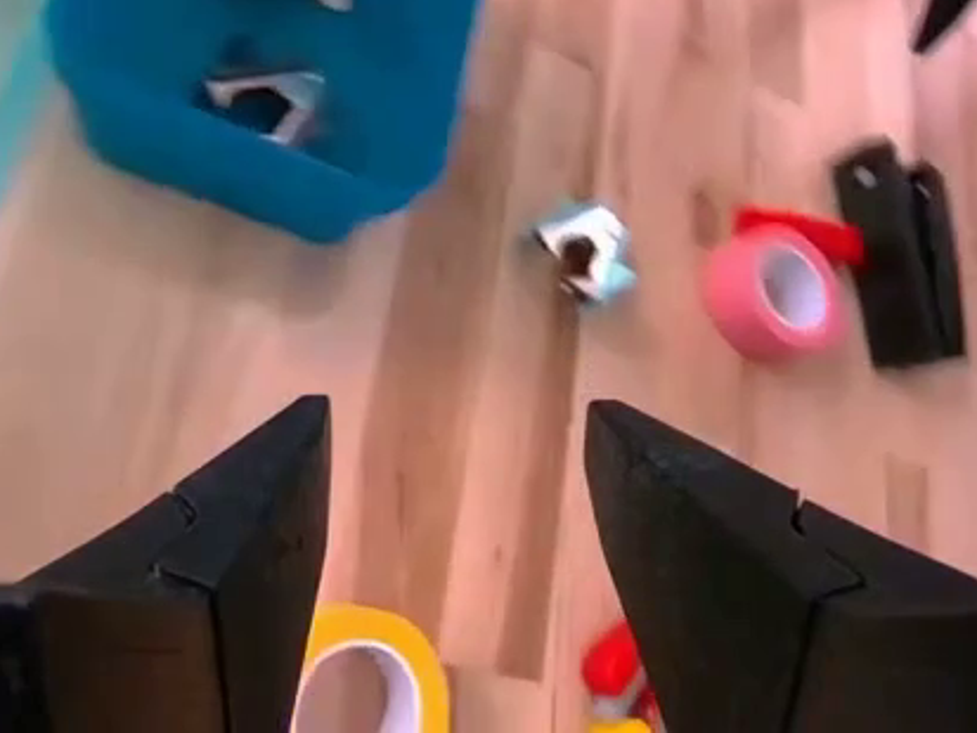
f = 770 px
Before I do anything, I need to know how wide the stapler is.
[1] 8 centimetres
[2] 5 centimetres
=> [2]
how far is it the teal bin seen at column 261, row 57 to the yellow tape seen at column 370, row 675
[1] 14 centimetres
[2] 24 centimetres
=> [2]
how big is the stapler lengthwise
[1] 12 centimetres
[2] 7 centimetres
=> [1]
